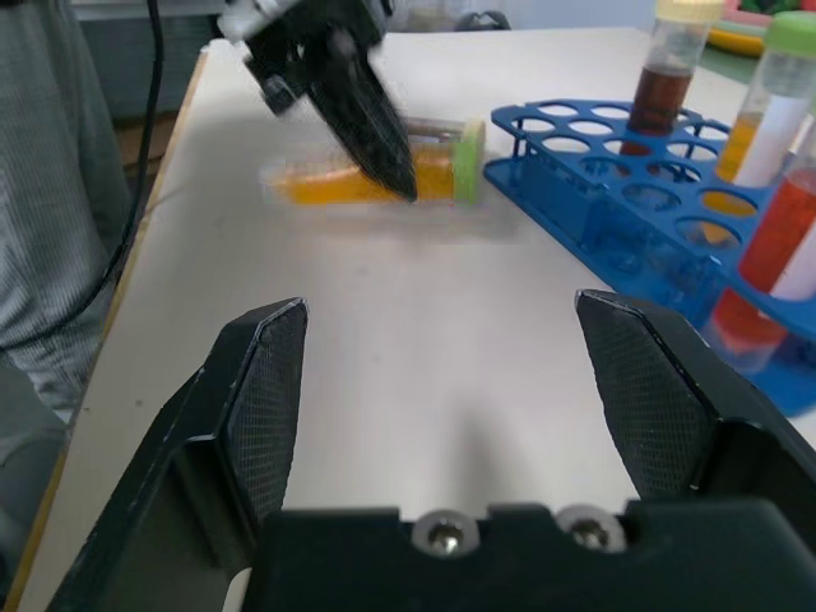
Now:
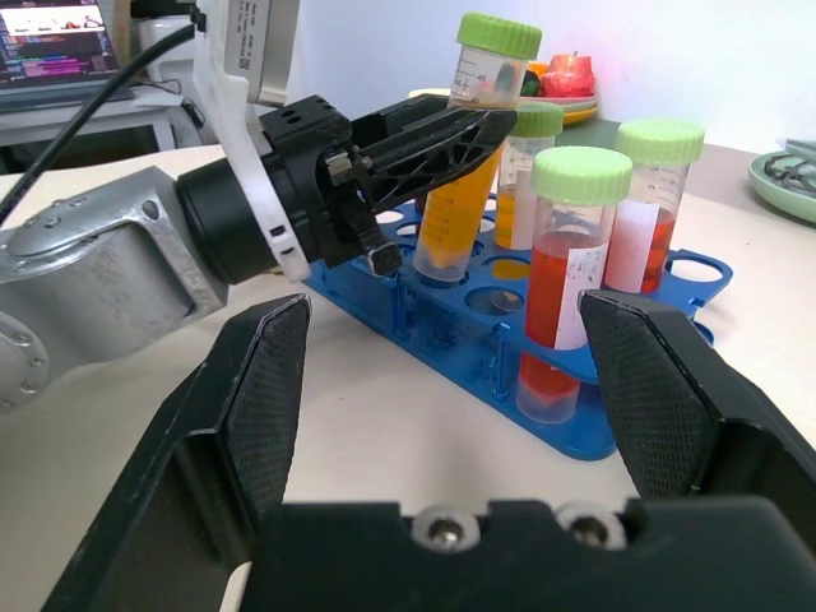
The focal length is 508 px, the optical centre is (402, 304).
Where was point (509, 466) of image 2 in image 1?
hidden
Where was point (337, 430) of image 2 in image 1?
[514, 322]
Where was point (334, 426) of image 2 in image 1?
[512, 319]
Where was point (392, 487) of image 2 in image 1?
[561, 385]
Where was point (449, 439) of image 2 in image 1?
hidden
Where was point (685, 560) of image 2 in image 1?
on the gripper
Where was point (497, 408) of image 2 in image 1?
hidden
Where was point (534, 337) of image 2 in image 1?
[748, 278]
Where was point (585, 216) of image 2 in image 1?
out of view
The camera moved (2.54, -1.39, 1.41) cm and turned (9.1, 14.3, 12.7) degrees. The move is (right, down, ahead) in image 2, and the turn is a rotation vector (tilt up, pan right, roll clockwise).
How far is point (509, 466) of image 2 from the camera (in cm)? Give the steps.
Match in image 1: hidden, so can't triangulate
Depth: about 19.6 cm
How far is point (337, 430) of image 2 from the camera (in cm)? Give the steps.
Match in image 1: (514, 322)
Lens distortion: small
Corrected for the turn = (514, 322) rotated by (-9.1, -14.3, -12.7) degrees = (397, 391)
Disparity in x = 397 - 337 = 60 px
Pixels from centre = 397 - 402 = -5 px
Depth = (focal length * move right - pixels from centre * move ahead) / disparity = (508 * 2.54 - (-5) * 1.41) / 60 = (1290.32 - (-7.05)) / 60 = 1297.37 / 60 = 21.6 cm
